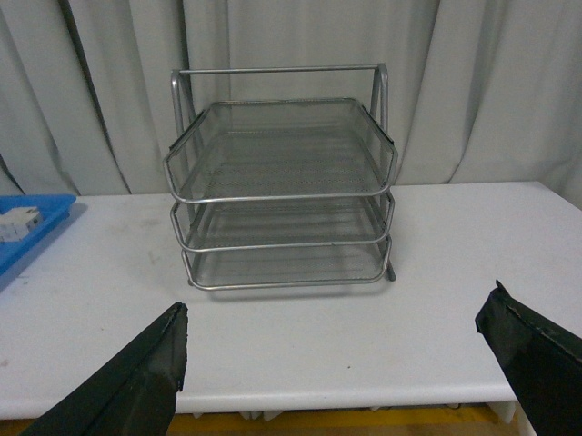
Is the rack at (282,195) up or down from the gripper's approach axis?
Down
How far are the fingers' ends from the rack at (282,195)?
Approx. 29.4 centimeters
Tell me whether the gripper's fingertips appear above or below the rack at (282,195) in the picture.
Below
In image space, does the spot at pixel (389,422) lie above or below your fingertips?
Below
